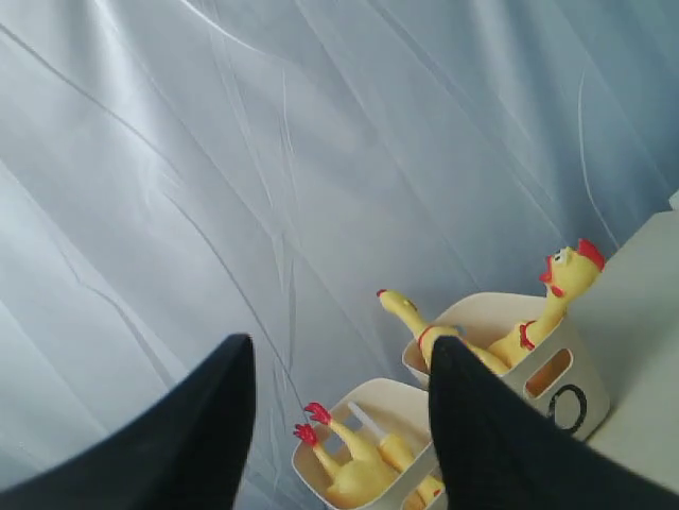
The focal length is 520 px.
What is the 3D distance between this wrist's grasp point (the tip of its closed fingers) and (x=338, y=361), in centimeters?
85.6

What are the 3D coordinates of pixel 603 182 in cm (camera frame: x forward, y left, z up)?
(115.4, -57.8, 10.7)

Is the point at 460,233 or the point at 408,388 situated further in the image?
the point at 460,233

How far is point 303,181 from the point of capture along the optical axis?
924 millimetres

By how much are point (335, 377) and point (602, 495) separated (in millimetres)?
919

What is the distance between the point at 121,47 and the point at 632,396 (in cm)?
89.0

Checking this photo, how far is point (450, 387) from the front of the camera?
10.0cm

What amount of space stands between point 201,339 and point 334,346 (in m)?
0.237

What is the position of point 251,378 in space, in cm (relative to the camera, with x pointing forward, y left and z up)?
(11.8, 2.0, -3.3)

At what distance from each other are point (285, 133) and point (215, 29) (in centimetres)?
20.2

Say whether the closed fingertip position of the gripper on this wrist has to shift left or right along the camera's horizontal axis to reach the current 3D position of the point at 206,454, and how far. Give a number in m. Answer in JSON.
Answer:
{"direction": "left", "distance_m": 0.023}

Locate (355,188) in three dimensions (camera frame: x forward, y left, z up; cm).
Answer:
(95.8, -3.1, 7.8)

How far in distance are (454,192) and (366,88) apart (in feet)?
0.871

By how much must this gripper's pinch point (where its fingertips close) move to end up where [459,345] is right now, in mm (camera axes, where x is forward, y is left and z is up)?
(-12, -23, 8)

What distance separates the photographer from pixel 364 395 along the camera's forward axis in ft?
2.718

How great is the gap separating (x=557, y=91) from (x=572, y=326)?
61.2 cm

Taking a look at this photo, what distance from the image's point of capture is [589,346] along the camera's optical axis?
83.0cm

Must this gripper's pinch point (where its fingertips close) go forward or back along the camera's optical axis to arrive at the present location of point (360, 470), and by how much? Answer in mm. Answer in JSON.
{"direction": "forward", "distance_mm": 564}

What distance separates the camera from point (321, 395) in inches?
37.05

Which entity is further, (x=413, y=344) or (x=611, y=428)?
(x=413, y=344)

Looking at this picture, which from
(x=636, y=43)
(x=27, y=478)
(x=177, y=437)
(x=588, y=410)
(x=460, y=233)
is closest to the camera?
(x=177, y=437)

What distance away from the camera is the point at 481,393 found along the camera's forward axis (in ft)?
0.294

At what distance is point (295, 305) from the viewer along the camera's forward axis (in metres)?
0.919

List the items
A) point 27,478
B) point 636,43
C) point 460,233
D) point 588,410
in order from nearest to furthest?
1. point 588,410
2. point 27,478
3. point 460,233
4. point 636,43

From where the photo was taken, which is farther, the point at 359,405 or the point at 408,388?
the point at 359,405

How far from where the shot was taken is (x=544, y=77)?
3.541ft

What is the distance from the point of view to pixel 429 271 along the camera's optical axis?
1.012m
